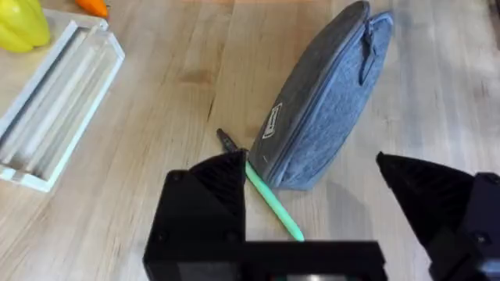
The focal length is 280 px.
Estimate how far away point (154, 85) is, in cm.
35.0
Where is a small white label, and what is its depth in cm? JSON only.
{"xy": [269, 129], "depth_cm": 28.0}
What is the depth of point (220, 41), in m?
0.379
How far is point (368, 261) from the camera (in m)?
0.085
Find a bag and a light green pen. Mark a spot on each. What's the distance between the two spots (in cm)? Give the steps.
Bag: at (326, 88), depth ~ 24.4 cm
Light green pen: at (228, 144), depth ~ 31.6 cm
Offset in the image plane ~ 10.1 cm
Depth offset = 31.6 - 24.4 = 7.2 cm
Total distance = sqrt(offset in the image plane**2 + depth offset**2) = sqrt(10.1**2 + 7.2**2) = 12.4 cm
